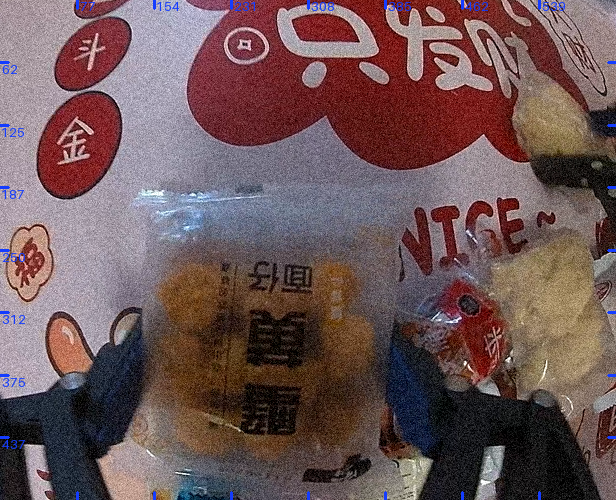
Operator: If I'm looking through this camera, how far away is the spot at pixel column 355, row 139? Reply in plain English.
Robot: It's about 153 millimeters away.
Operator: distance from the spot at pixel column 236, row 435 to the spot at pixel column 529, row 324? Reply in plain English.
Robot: Looks like 122 millimeters.
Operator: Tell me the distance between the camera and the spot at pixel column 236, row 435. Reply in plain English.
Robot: Its depth is about 85 millimeters.
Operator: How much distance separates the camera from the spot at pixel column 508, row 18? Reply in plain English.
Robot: About 195 millimeters from the camera.
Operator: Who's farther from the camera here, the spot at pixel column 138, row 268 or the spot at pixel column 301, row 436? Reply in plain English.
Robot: The spot at pixel column 138, row 268 is further.
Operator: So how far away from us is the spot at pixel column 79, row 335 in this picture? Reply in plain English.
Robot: It's roughly 122 millimeters from the lens.
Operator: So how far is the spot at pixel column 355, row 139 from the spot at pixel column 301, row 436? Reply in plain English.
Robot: Just about 129 millimeters.
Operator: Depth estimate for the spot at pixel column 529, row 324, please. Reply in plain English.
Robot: Roughly 117 millimeters from the viewpoint.
